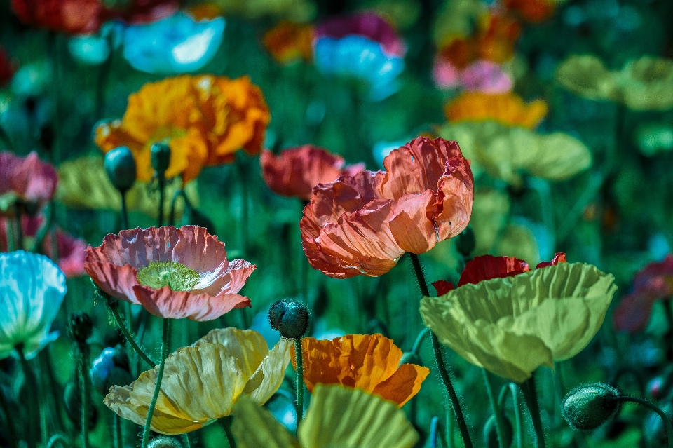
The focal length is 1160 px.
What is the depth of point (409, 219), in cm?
42.2
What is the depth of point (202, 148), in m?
0.600
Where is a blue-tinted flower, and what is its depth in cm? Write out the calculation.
Position in the image: (172, 44)
Edge pixels: (124, 52), (221, 36)
Apparent span = sqrt((221 - 124)^2 + (52 - 36)^2) = 98 px
Real span: about 8.3 cm
Depth = focal length * real span / apparent span = 1160 * 8.3 / 98 = 98.2 cm
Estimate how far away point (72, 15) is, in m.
0.843
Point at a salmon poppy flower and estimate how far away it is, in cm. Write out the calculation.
Position in the image: (389, 209)
Edge pixels: (305, 253), (469, 167)
Apparent span = sqrt((469 - 305)^2 + (253 - 167)^2) = 185 px
Real span: about 6.9 cm
Depth = focal length * real span / apparent span = 1160 * 6.9 / 185 = 43.3 cm
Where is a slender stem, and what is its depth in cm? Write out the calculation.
Position in the image: (299, 379)
Edge pixels: (298, 338), (298, 425)
Apparent span = 425 - 338 = 87 px
Real span: about 3.2 cm
Depth = focal length * real span / apparent span = 1160 * 3.2 / 87 = 42.7 cm
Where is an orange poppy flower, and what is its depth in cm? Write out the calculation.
Position in the image: (189, 123)
Edge pixels: (95, 138), (268, 110)
Apparent span = sqrt((268 - 95)^2 + (138 - 110)^2) = 175 px
Real span: about 9.6 cm
Depth = focal length * real span / apparent span = 1160 * 9.6 / 175 = 63.6 cm
